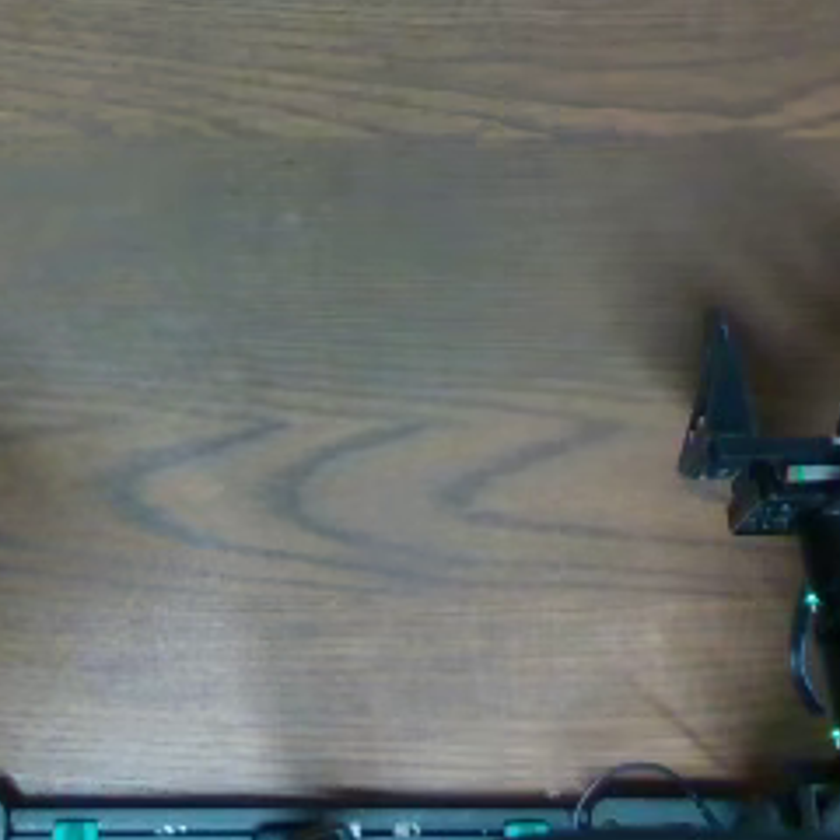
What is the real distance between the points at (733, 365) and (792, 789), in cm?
19.2
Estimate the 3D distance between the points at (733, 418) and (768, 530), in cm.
7.2
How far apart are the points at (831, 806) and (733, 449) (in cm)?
14.9
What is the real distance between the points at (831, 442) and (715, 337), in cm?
7.5
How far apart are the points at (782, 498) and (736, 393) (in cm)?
5.0
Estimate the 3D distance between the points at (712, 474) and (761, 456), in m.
0.034
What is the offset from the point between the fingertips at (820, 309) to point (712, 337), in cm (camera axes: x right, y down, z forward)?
-5.3, 1.3, -0.3
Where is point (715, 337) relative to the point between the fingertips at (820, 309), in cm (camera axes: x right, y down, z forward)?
-5.4, 1.3, -1.2
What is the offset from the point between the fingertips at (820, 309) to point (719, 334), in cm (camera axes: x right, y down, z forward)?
-5.4, 1.1, -1.6
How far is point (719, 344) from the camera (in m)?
0.742
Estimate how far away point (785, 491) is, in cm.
69.2
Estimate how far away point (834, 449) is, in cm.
69.8
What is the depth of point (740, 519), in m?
0.732
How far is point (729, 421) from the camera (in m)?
0.707
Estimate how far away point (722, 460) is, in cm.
71.3
